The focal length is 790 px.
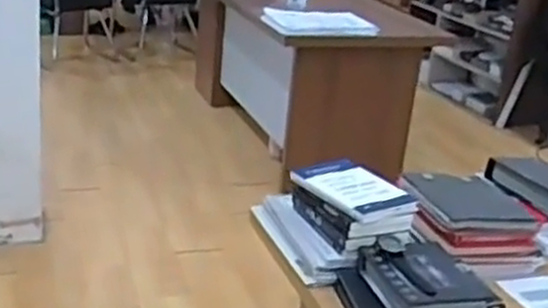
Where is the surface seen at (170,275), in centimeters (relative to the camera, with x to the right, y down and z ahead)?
(-35.6, 42.2, 270.8)

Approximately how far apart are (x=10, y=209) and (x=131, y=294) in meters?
0.548

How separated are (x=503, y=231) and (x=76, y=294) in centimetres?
147.3

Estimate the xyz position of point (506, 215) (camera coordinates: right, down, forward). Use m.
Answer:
(0.415, 0.111, 1.466)

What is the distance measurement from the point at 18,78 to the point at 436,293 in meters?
1.826

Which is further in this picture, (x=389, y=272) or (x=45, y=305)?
(x=45, y=305)

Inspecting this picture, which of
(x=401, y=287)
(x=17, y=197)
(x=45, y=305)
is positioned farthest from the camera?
(x=17, y=197)

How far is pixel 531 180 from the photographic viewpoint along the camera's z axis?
1.638 metres

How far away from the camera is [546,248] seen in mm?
1508

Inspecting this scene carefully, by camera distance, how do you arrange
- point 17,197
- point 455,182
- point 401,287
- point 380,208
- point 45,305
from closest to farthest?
1. point 401,287
2. point 380,208
3. point 455,182
4. point 45,305
5. point 17,197

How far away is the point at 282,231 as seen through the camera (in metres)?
1.477

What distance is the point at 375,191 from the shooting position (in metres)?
1.406

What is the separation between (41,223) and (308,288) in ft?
5.327

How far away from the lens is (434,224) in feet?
4.589

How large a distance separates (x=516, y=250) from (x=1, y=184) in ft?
6.010

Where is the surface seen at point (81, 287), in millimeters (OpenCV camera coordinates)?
(-617, 431, 2491)

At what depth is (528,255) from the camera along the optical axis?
4.794 ft

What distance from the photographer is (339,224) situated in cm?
138.4

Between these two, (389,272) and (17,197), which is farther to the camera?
(17,197)

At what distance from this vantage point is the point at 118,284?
2.559 m

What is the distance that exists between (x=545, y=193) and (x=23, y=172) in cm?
174.3

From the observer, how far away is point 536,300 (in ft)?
4.659

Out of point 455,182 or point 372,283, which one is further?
point 455,182
